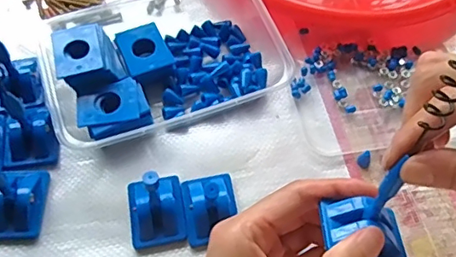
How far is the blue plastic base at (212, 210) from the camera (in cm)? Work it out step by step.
Endpoints: (196, 179), (206, 246)
True size ≈ 4.4 cm
Size in the image = √((206 - 196)² + (246 - 179)²) = 68 px
Focal length ≈ 530 px
Depth = focal length · true size / size in the image = 530 · 4.4 / 68 = 34.3 cm
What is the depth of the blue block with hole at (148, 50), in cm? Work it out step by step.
Endpoints: (134, 28), (158, 82)
True size ≈ 4.4 cm
Size in the image = √((158 - 134)² + (82 - 28)²) = 59 px
Depth = focal length · true size / size in the image = 530 · 4.4 / 59 = 39.5 cm
